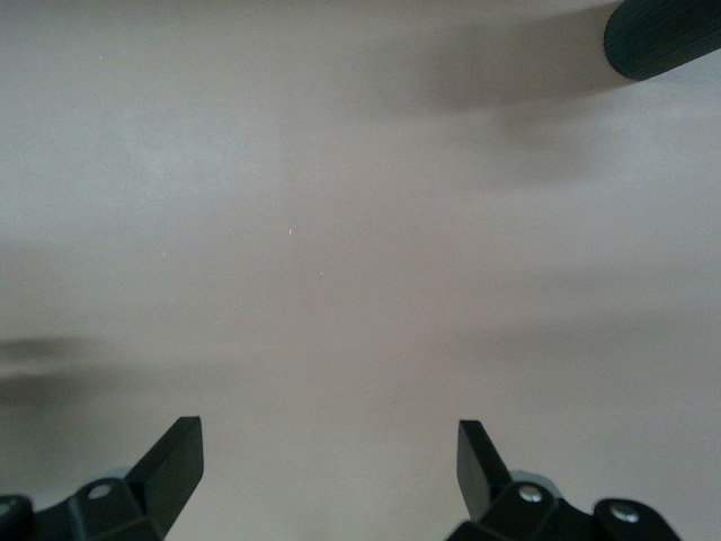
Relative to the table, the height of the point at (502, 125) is 0.0 centimeters.
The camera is 56.8 centimeters above the table.
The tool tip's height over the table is 41.8 centimeters.
